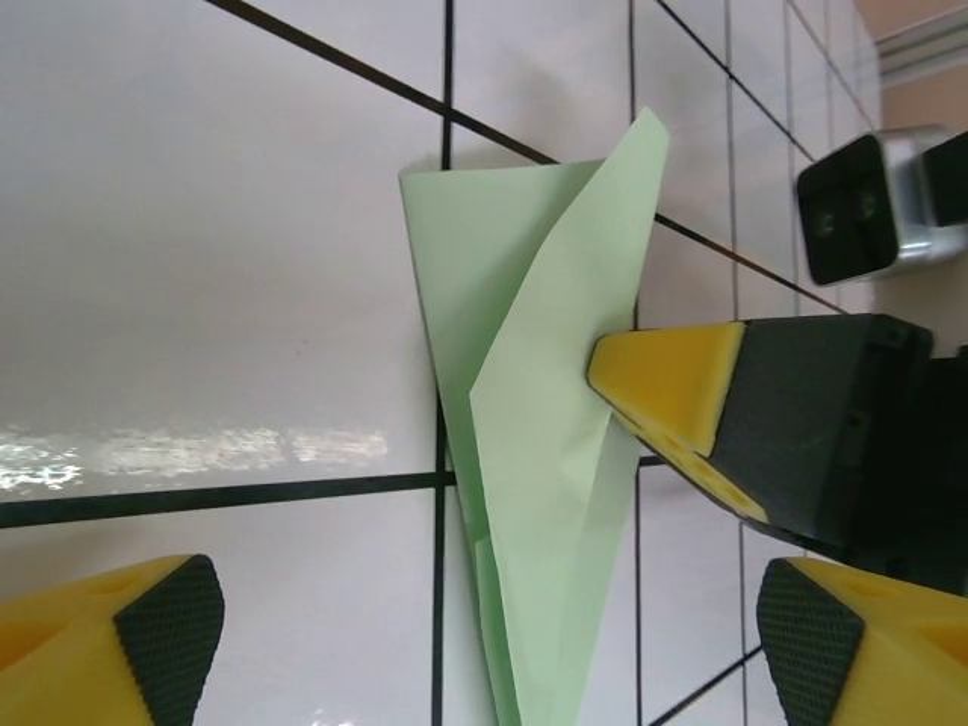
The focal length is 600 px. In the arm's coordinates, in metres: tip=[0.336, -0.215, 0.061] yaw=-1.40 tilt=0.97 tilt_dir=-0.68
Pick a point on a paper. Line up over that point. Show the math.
Paper: pixel (530, 256)
Spot straight below the gripper: (310, 543)
Offset right in the picture ≈ 0.071 m
Offset up in the picture ≈ 0.079 m
Picture right, in the arm's axes = (cos(yaw), sin(yaw)) = (cos(-1.40), sin(-1.40)) = (0.170, -0.985)
Picture up, in the arm's axes = (-sin(yaw), cos(yaw)) = (0.985, 0.170)
Move = offset right × picture right + offset up × picture up = 0.071 × (0.170, -0.985) + 0.079 × (0.985, 0.170) = (0.090, -0.057) m
New position = tip + move = (0.336, -0.215) + (0.090, -0.057) = (0.426, -0.272) m
Distance to move = √(0.090² + (-0.057)²) = 0.107 m
Lined up before the move (within 0.02 m)? 0.107 ≥ 0.02, so no
